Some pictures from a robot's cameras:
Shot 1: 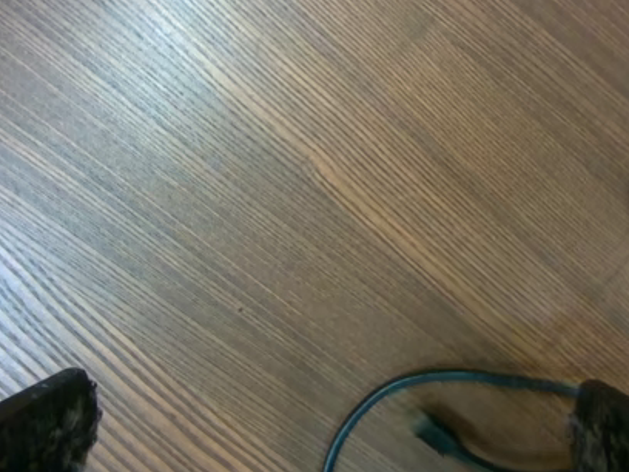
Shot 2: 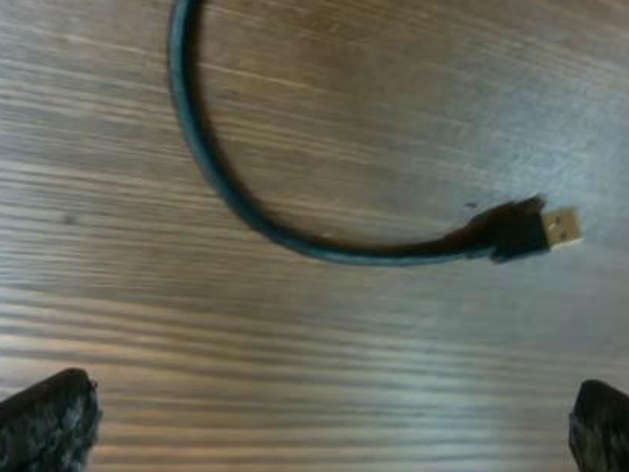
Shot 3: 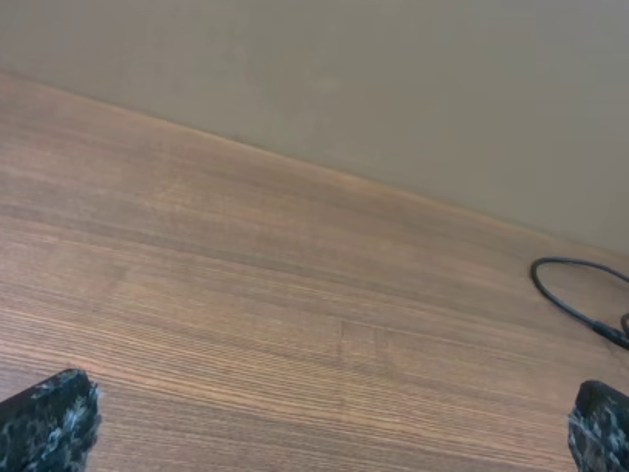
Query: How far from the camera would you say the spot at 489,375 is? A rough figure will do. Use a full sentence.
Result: The photo places the spot at 489,375 at a depth of 390 mm.
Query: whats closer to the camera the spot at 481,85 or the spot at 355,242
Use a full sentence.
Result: The spot at 481,85 and the spot at 355,242 differ in depth, and the closer of them is the spot at 355,242.
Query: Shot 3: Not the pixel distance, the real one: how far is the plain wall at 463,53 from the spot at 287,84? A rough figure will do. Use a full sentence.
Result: The distance of the plain wall at 463,53 from the spot at 287,84 is about 206 mm.
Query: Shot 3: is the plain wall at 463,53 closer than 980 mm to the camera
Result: yes
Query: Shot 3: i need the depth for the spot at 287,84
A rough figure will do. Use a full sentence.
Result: The spot at 287,84 has a depth from the camera of 583 mm.
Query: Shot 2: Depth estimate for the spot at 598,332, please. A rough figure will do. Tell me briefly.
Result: The spot at 598,332 is at a depth of 205 mm.
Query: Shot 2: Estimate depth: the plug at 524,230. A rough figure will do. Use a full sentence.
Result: From where the picture was taken, the plug at 524,230 is about 172 mm away.
